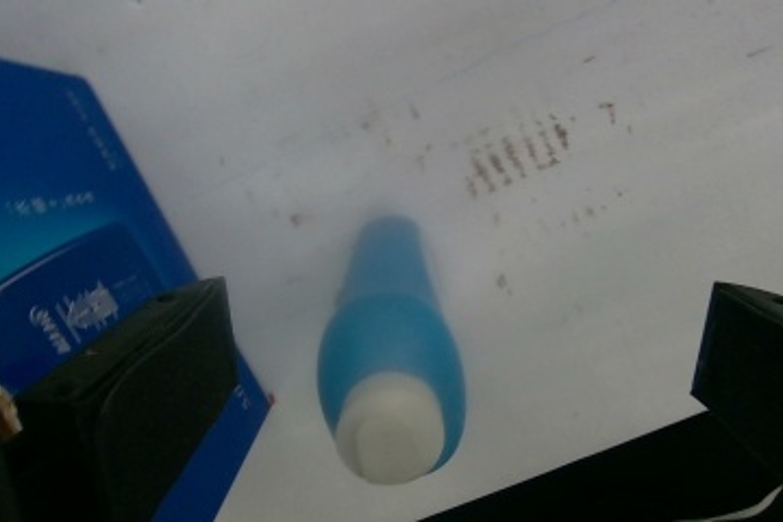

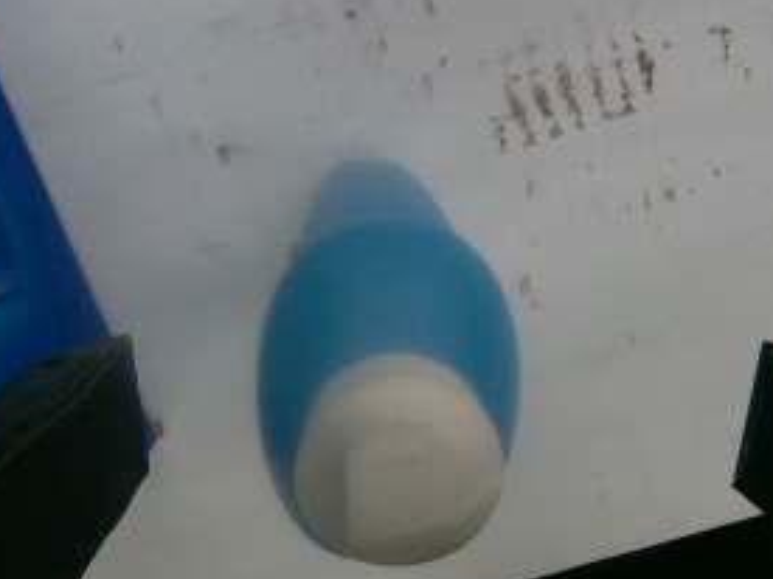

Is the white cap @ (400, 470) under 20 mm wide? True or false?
false
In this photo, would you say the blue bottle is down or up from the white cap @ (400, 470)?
up
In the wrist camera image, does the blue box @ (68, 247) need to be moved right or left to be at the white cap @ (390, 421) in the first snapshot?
right
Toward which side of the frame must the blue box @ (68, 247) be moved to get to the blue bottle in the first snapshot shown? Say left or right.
right
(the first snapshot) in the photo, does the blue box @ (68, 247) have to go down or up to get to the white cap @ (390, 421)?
down
